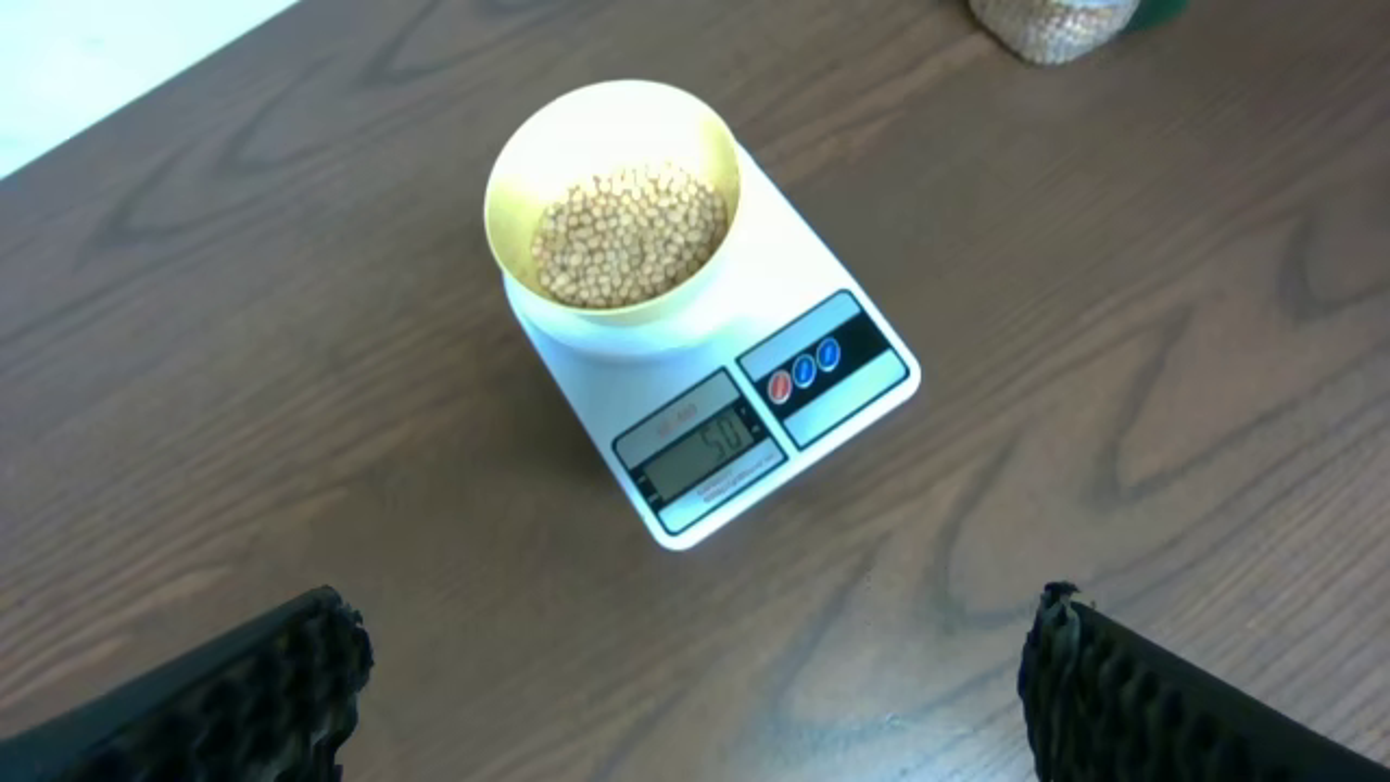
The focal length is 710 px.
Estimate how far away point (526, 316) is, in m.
0.333
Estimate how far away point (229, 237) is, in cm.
43.6
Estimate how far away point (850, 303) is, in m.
0.349
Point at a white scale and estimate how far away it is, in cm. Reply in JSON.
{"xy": [711, 415], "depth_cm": 34.0}
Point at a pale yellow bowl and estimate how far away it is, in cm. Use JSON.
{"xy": [624, 122], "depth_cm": 34.3}
